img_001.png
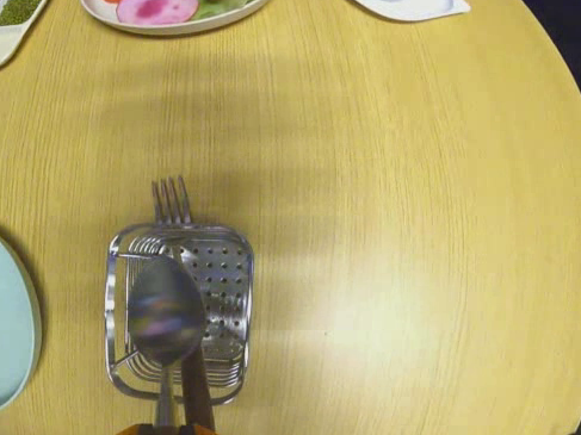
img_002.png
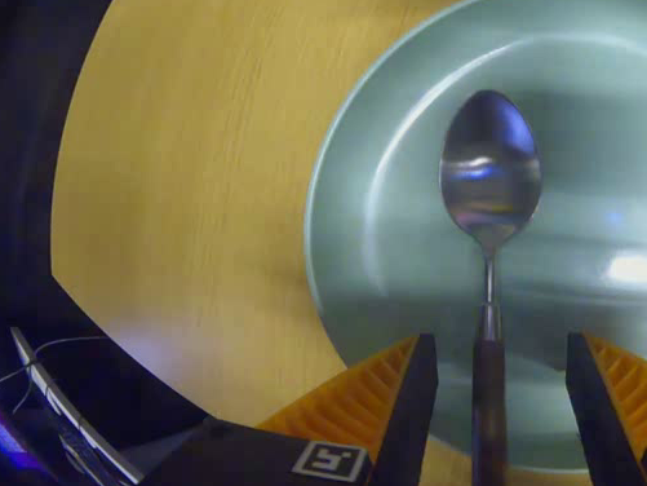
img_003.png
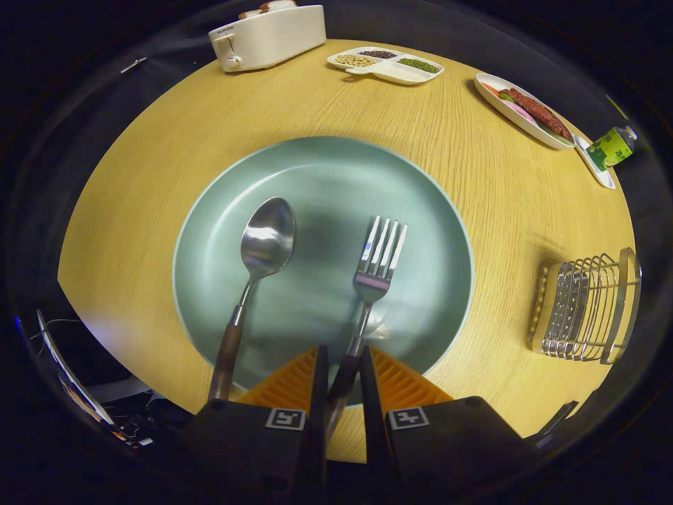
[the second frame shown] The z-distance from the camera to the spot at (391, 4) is 182 mm.
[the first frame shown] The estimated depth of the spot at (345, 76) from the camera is 328 mm.
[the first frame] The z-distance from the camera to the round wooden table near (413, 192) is 311 mm.
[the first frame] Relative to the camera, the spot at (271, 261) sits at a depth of 292 mm.
